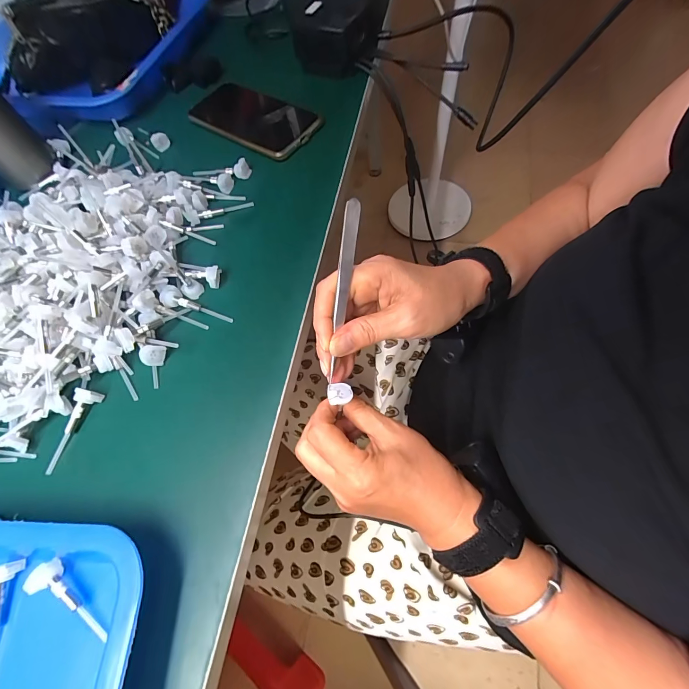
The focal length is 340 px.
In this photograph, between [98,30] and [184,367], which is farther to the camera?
[98,30]

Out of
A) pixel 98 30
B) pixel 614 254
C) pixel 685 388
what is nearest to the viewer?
pixel 685 388

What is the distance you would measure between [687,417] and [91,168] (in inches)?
21.03

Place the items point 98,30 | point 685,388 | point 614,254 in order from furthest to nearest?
point 98,30
point 614,254
point 685,388

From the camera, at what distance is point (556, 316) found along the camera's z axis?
0.256 metres

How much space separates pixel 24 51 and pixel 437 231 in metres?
1.035

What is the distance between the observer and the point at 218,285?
0.305m

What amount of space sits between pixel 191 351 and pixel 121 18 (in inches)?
18.27

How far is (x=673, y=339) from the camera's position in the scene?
202 millimetres

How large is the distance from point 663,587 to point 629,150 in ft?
0.998

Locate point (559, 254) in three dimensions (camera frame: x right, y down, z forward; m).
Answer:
(0.184, -0.077, 0.294)

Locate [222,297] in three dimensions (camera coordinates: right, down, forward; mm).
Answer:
(-110, -42, 302)

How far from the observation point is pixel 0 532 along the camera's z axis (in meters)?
0.203

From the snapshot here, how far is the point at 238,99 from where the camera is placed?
550mm

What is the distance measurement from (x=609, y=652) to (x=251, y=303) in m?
0.335

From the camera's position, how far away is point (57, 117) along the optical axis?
1.430ft

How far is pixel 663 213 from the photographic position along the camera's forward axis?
22.3 cm

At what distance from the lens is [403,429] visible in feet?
0.802

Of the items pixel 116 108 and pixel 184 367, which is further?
pixel 116 108

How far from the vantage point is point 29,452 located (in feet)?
0.838

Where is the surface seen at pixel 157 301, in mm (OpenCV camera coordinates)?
(-167, -37, 298)

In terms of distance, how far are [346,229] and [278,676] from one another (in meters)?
0.853
